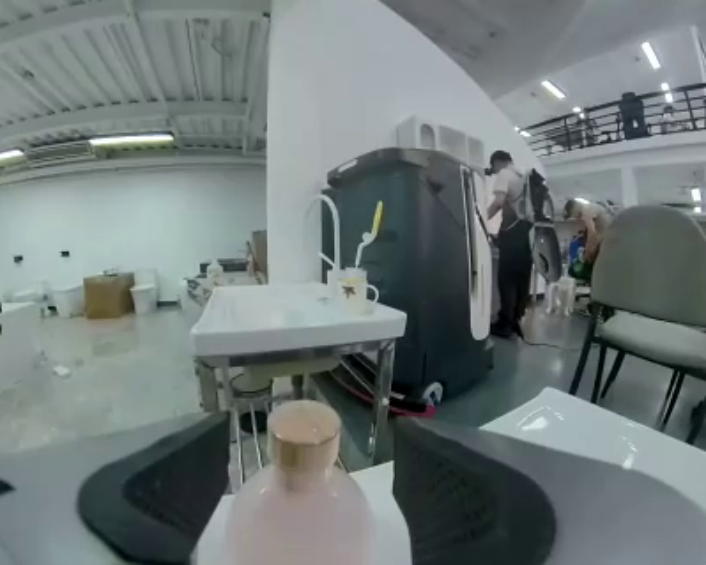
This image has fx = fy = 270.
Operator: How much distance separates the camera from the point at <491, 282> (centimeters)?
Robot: 125.9 centimeters
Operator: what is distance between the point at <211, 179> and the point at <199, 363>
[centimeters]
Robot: 468.0 centimeters
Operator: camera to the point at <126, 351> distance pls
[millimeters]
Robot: 2042 millimeters
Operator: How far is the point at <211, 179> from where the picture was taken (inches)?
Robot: 161.8 inches
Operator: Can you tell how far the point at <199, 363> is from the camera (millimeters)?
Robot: 457 millimeters
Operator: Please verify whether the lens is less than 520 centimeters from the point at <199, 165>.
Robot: Yes
